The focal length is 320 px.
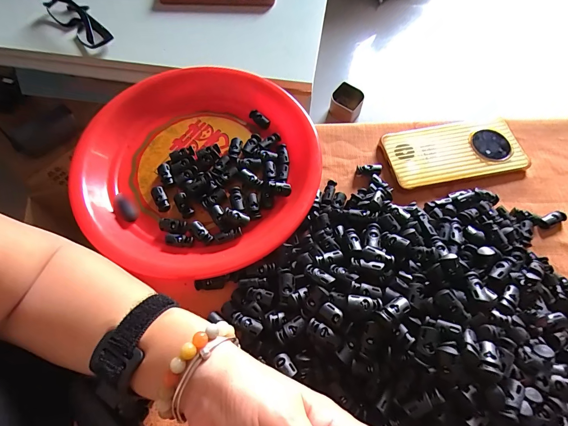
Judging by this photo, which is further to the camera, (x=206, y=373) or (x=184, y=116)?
(x=184, y=116)

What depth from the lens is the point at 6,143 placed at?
0.729 m

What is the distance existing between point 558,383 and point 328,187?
0.249 m

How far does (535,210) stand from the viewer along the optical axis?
13.93 inches

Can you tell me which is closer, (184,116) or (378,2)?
(184,116)

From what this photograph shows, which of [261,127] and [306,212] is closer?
[306,212]

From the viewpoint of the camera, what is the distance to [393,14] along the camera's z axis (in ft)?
4.747

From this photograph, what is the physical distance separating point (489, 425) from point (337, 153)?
0.280m

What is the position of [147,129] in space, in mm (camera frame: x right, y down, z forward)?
(-165, -101, 384)

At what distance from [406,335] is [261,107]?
28.8 centimetres

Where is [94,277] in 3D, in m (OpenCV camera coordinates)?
(-0.152, 0.052, 0.256)

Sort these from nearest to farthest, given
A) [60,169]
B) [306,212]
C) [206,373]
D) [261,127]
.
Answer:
[206,373], [306,212], [261,127], [60,169]

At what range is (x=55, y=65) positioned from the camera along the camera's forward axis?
423 mm

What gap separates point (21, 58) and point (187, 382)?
0.477m

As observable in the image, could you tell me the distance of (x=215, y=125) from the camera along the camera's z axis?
0.385 meters

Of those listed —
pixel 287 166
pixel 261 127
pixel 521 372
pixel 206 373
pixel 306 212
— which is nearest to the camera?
pixel 206 373

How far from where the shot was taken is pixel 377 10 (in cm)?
137.9

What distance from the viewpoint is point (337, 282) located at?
264 millimetres

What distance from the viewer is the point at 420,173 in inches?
14.21

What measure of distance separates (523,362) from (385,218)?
0.147 m

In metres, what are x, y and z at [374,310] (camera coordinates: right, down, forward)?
(0.069, 0.074, 0.243)

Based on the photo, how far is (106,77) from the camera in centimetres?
42.5

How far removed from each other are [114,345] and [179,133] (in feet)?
0.789
